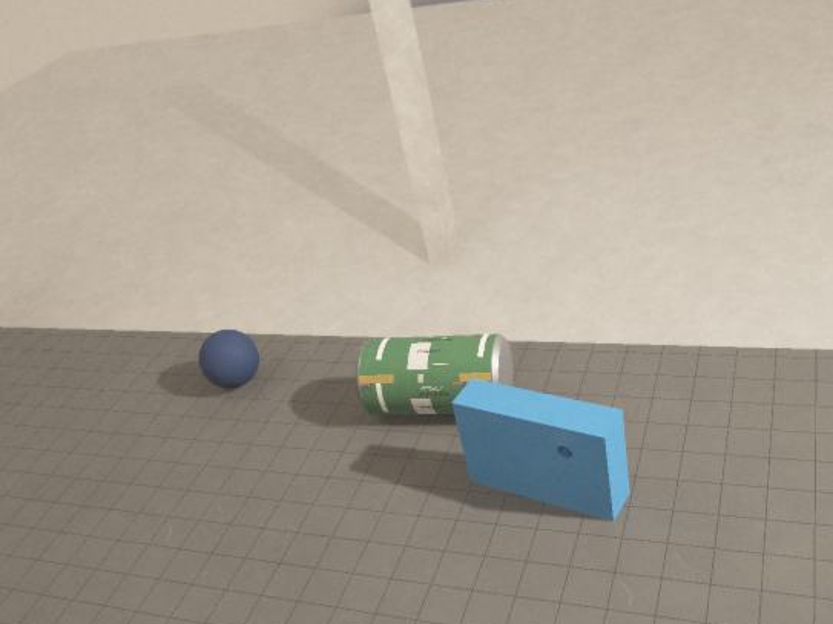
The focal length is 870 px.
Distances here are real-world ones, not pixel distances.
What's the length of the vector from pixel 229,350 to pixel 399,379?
189 mm.
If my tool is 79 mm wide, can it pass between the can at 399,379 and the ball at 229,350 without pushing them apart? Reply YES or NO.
YES.
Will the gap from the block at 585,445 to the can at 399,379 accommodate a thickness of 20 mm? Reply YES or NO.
YES.
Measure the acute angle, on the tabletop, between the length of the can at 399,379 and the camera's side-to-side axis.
14°.
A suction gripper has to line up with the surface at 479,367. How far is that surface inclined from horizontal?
42°.
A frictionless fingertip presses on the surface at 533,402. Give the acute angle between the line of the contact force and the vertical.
0°.
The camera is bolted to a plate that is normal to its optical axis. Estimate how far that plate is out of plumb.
32°.
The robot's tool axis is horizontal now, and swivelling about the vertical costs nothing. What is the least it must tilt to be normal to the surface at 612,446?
1°.
